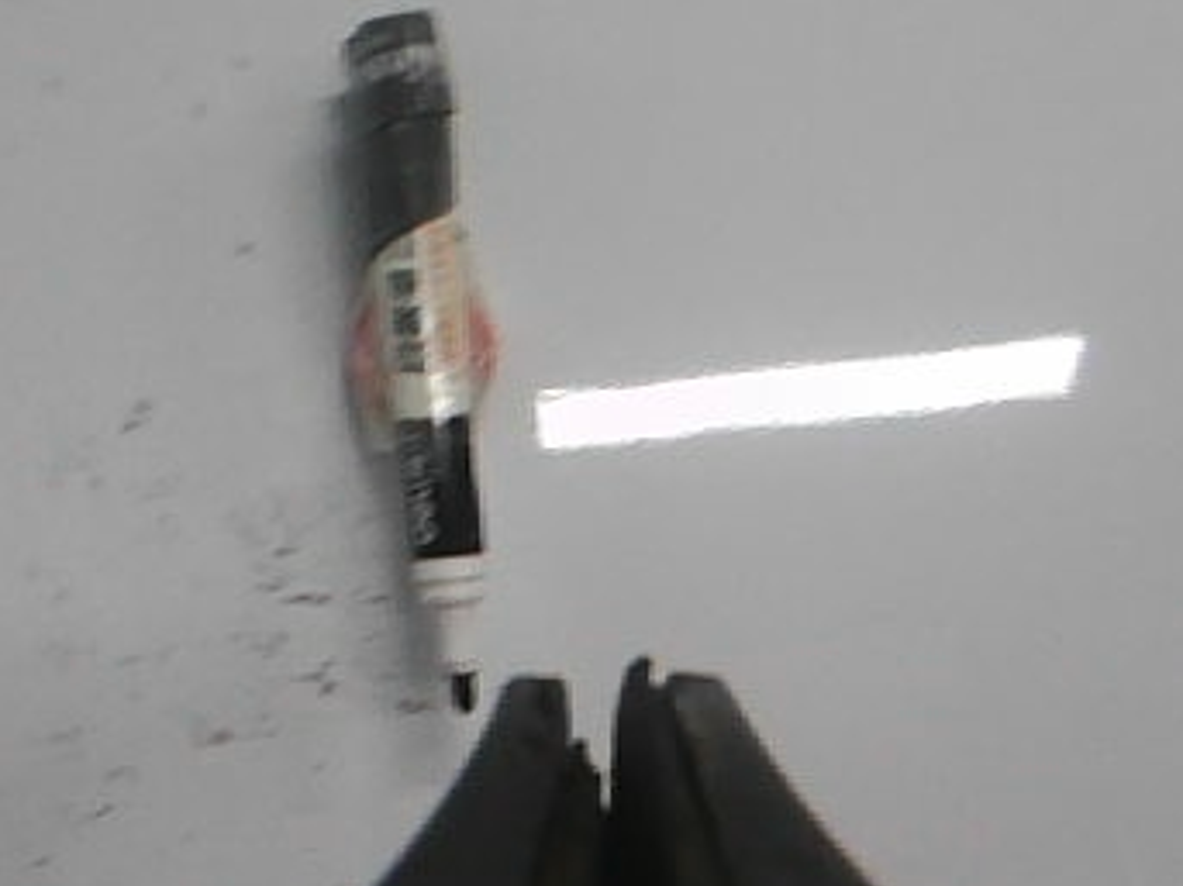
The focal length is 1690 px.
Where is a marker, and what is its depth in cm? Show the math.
Location: (425, 343)
Opposite edges: (353, 363), (490, 360)
Size in the image = √((490 - 353)² + (363 - 360)²) = 137 px
Actual size ≈ 2.8 cm
Depth = focal length × actual size / size in the image = 1690 × 2.8 / 137 = 34.5 cm
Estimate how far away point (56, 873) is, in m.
0.337
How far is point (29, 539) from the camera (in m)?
0.340
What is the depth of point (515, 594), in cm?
34.9
